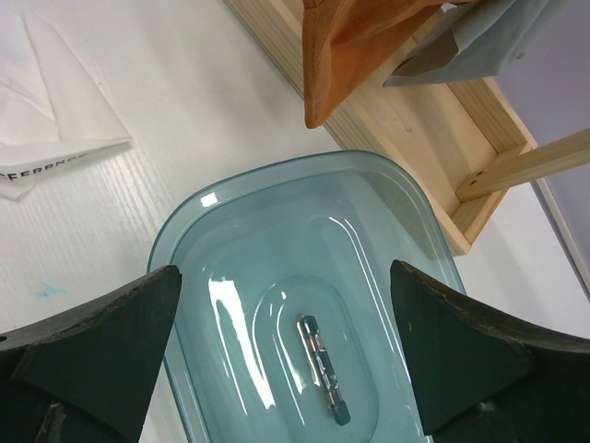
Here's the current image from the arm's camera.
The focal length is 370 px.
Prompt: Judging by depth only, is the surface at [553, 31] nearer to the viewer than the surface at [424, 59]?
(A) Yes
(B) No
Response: B

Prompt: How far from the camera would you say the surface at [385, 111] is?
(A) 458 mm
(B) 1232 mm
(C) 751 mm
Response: A

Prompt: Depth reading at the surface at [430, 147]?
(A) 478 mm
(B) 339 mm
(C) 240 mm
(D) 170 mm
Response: A

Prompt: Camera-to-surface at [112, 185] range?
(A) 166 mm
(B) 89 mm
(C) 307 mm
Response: C

